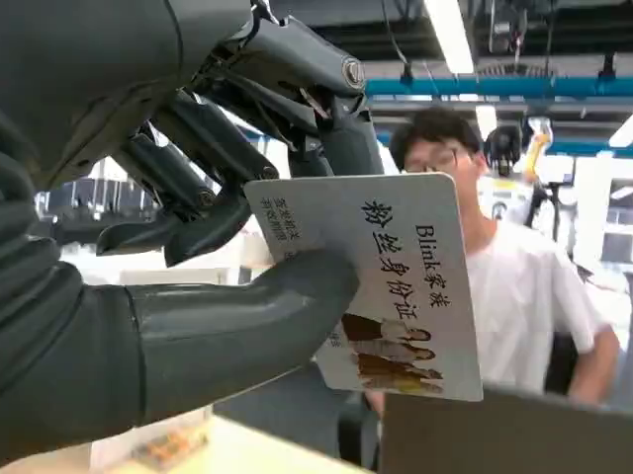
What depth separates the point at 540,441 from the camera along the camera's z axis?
0.803 ft

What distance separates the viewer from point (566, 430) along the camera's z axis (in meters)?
0.24

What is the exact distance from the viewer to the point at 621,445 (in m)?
0.23

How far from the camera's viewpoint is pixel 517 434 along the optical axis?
24.9cm

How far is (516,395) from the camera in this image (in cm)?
24.6

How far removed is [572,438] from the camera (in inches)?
9.33

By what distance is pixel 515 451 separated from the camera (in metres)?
0.25

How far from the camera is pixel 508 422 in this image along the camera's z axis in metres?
0.25
